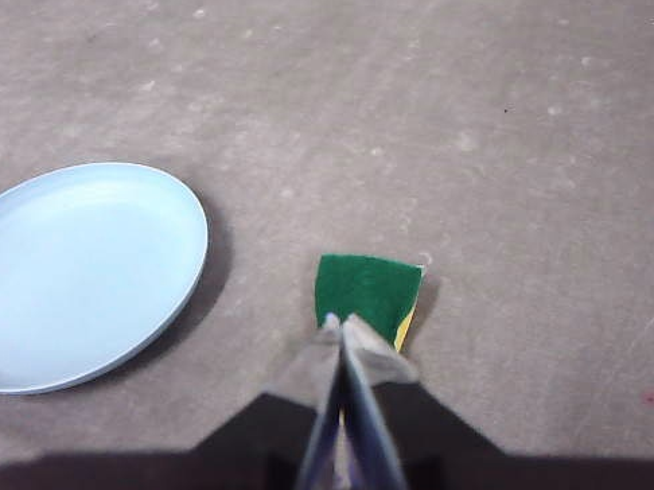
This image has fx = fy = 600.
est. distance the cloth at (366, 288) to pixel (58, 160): 32.7cm.
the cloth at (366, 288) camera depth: 37.2cm.
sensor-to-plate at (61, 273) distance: 44.8cm.
